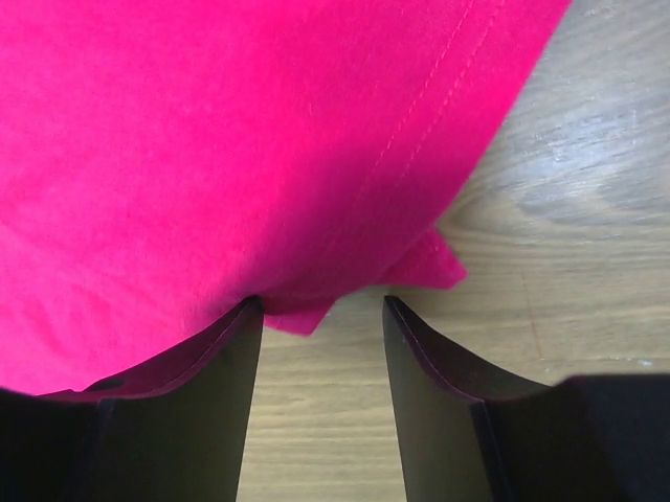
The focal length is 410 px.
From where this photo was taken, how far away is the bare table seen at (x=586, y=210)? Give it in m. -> About 0.119m
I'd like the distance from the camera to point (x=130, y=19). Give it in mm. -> About 114mm
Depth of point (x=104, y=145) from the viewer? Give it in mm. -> About 135mm
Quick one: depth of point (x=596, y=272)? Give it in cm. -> About 12.7cm
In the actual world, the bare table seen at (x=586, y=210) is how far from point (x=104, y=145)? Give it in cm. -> About 15.3cm
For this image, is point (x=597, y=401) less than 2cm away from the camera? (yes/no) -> No
